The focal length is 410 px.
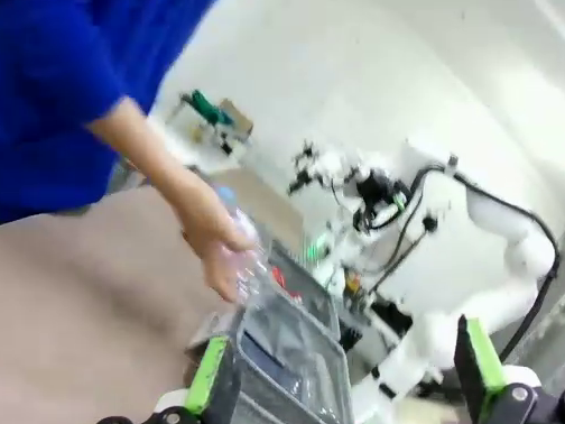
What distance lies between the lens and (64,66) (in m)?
0.360

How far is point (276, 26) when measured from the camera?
3482mm

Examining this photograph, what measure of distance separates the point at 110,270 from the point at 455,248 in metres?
3.694

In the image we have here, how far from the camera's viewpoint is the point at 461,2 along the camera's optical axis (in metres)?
2.460

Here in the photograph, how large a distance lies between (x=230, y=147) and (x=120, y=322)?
2.231 metres

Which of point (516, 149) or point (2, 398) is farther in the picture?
point (516, 149)

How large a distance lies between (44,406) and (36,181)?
12.79 inches

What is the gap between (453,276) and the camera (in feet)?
12.238

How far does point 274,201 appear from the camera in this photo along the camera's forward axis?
2.652 meters

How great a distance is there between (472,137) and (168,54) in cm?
360.9

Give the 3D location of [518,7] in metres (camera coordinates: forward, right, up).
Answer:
(2.020, 1.477, 1.293)

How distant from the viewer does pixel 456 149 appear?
11.678 ft

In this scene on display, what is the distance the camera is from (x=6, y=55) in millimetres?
356

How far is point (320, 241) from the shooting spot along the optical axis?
279.4 cm

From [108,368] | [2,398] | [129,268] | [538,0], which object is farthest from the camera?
[538,0]

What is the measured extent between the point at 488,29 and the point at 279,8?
1.883 m

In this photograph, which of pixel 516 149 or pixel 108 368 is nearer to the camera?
pixel 108 368

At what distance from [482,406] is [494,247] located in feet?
13.622

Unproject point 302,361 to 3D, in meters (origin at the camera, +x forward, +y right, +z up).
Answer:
(0.723, 0.038, -0.278)

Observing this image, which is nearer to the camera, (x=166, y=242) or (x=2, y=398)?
(x=2, y=398)

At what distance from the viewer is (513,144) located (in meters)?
3.500

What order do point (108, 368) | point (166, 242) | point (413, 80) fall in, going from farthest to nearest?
1. point (413, 80)
2. point (166, 242)
3. point (108, 368)

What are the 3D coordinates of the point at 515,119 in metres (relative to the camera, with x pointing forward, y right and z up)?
(3.149, 2.064, 0.837)
